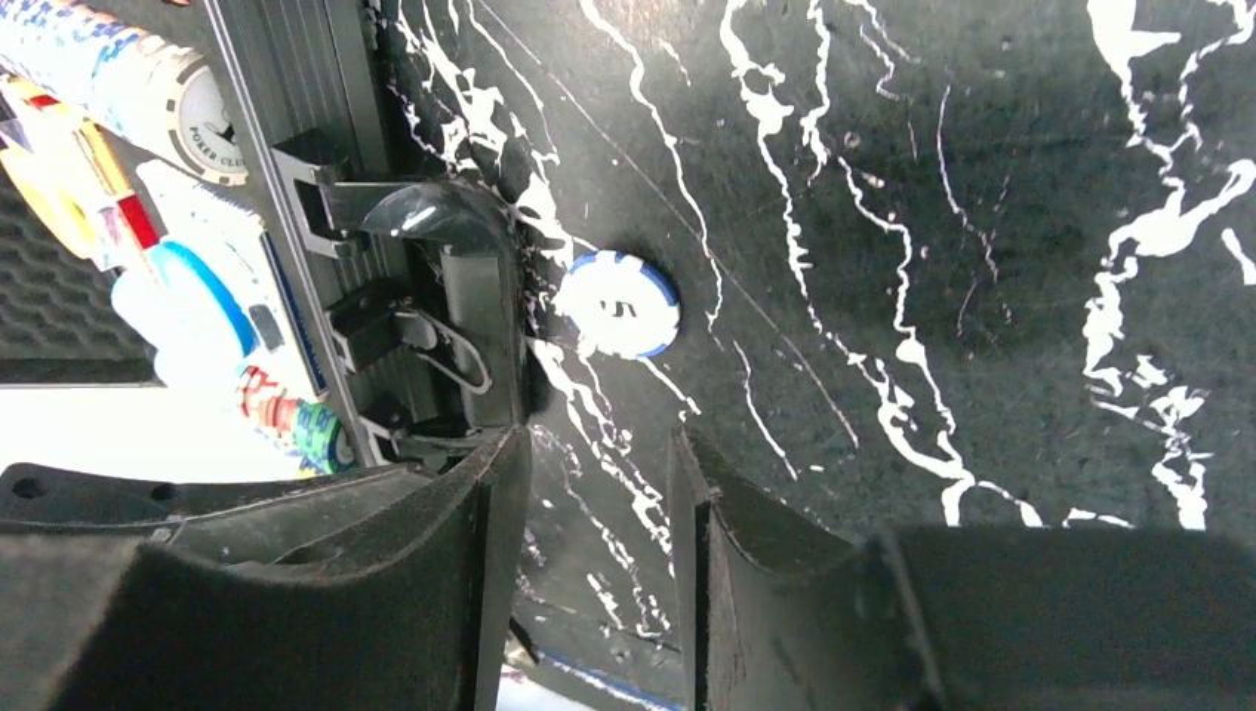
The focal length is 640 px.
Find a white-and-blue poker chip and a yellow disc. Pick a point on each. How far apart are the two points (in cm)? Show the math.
White-and-blue poker chip: at (616, 299), depth ~ 20.4 cm
Yellow disc: at (49, 200), depth ~ 27.4 cm
Gap across the image ~ 25.1 cm
Depth gap = 27.4 - 20.4 = 7.0 cm
Distance = sqrt(gap across the image**2 + depth gap**2) = sqrt(25.1**2 + 7.0**2) = 26.1 cm
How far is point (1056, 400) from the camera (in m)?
0.15
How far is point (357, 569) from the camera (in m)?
0.07
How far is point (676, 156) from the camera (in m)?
0.17
